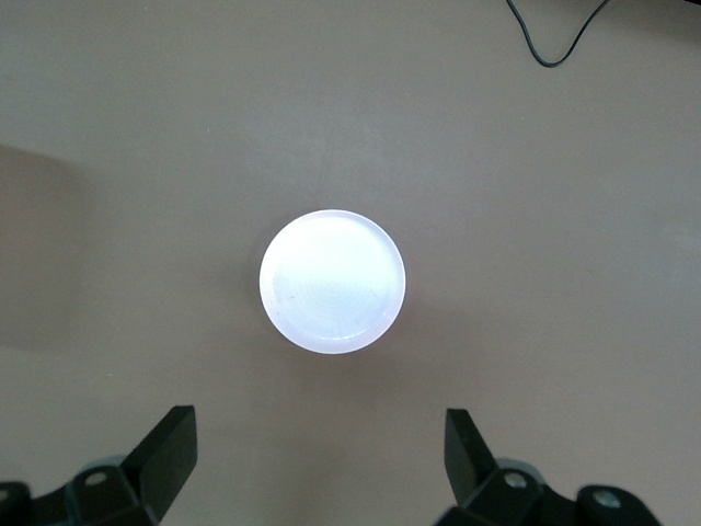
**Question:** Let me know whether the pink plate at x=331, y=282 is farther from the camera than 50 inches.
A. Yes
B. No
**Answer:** B

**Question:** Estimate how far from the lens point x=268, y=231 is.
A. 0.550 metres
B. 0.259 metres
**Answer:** A

